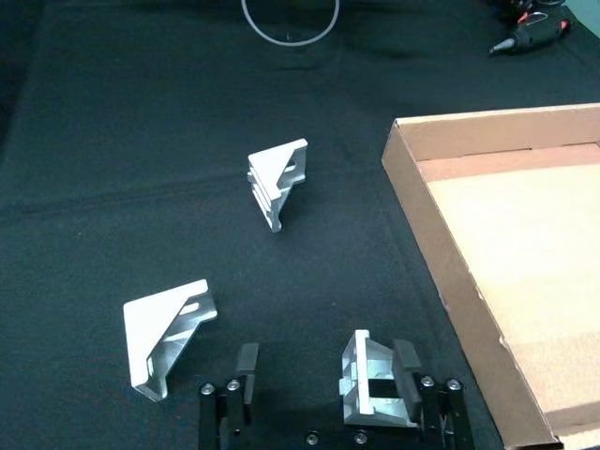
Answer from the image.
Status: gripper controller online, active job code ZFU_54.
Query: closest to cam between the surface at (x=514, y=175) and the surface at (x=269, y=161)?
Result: Out of the surface at (x=514, y=175) and the surface at (x=269, y=161), closest to the camera is the surface at (x=269, y=161).
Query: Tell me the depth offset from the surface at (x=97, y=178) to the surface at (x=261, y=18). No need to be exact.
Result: Behind the surface at (x=97, y=178), at a greater camera distance, sits the surface at (x=261, y=18), by 13 cm.
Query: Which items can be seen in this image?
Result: Silver metal brackets, an open cardboard box, a dark cloth, a pale curved loop, a dark pointed tool and black gripper fingers are in view.
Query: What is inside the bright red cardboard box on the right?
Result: The box is brown, not red, and its visible interior appears empty.
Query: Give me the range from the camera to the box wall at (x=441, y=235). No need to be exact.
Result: Along the camera's viewing axis, the box wall at (x=441, y=235) is 21 cm out.
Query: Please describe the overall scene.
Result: Several silver metal angle brackets rest on a dark cloth, with a black gripper at the bottom edge of the view. An open brown cardboard box lies on the right side. Part of a pale ring-like loop and a dark tool with a pointed tip are visible towards the top.
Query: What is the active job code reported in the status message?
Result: ZFU_54
